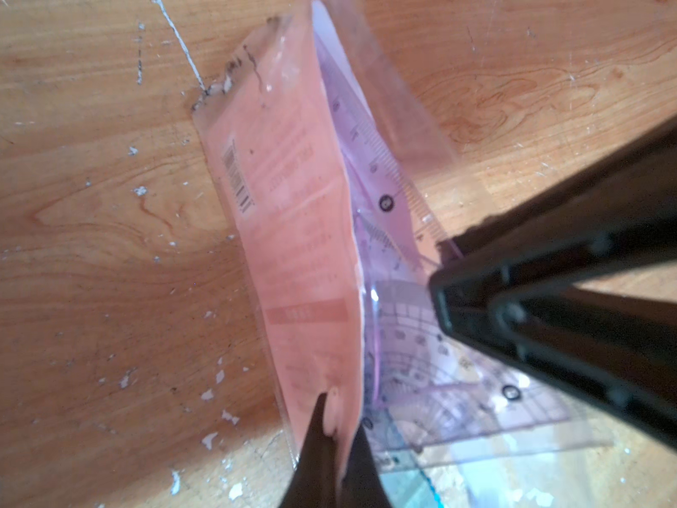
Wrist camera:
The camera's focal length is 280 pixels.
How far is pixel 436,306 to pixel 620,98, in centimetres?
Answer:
It's about 25.6 cm.
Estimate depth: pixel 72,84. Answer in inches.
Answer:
4.9 in or so.
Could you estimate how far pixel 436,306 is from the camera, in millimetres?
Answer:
The depth is 83 mm.
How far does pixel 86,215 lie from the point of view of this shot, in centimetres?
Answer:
It's roughly 12.1 cm from the lens.
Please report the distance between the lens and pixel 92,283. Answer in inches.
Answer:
Around 4.7 in.
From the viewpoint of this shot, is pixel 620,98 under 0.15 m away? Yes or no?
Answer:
no
